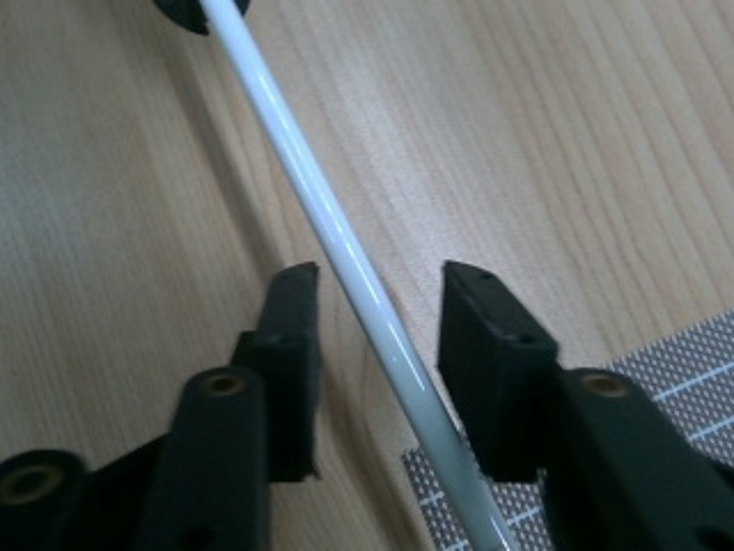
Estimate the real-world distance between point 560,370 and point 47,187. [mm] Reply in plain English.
The distance from point 560,370 to point 47,187 is 124 millimeters.
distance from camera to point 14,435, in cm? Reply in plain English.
The estimated depth of point 14,435 from the camera is 11.2 centimeters.
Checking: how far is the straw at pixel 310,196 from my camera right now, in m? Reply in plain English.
The estimated depth of the straw at pixel 310,196 from the camera is 0.085 meters.
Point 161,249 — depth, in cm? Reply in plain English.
In this image, the depth of point 161,249 is roughly 12.3 centimeters.
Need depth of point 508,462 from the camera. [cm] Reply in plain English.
The distance from the camera to point 508,462 is 7.8 centimeters.
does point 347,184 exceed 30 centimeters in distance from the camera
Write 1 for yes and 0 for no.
0
